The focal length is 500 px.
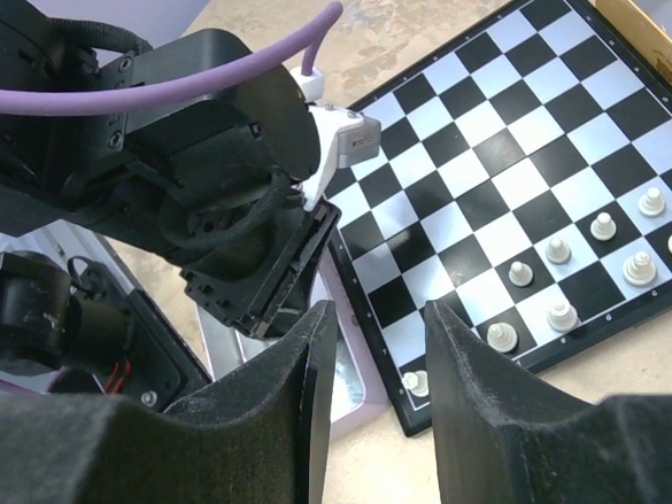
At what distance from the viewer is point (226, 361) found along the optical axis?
16.57 inches

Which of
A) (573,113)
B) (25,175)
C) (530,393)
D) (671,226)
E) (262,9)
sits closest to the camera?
(530,393)

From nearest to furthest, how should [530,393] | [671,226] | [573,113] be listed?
[530,393] < [671,226] < [573,113]

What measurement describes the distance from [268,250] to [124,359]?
0.881ft

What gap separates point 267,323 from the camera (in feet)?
1.030

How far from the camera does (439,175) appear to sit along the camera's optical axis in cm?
39.3

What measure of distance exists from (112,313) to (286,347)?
0.433 metres

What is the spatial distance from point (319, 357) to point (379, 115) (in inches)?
14.43

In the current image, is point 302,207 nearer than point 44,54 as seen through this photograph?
No

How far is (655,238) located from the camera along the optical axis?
0.303m

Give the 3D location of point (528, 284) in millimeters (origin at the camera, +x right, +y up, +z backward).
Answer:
(133, -22, -332)

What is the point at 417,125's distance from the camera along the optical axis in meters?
0.418

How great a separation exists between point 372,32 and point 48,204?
0.391 m

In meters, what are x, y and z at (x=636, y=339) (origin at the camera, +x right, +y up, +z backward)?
(0.195, -0.057, -0.304)

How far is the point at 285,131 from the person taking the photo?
0.684ft

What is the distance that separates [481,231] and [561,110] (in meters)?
0.110

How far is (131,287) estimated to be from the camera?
0.535m

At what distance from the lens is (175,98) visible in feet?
0.591

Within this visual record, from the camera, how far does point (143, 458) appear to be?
38mm

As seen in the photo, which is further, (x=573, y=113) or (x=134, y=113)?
(x=573, y=113)

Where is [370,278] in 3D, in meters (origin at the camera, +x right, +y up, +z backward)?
(0.028, -0.021, -0.393)

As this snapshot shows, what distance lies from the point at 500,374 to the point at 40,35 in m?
0.206

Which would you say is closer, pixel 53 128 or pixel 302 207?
pixel 53 128
